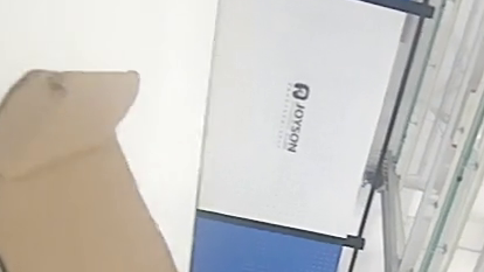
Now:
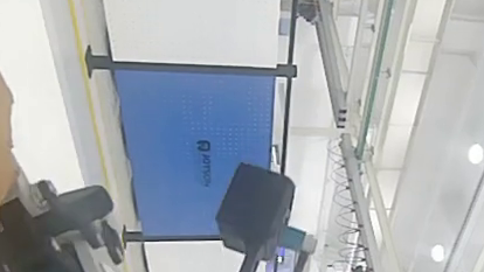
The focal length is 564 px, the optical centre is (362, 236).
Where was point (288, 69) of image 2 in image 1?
[356, 241]
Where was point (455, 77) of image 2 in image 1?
out of view
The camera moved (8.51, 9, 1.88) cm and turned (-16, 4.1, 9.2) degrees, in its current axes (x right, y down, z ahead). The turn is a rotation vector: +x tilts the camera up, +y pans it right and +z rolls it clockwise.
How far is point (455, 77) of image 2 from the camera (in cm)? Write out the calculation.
Match in image 1: out of view, so can't triangulate
Depth: about 686.6 cm
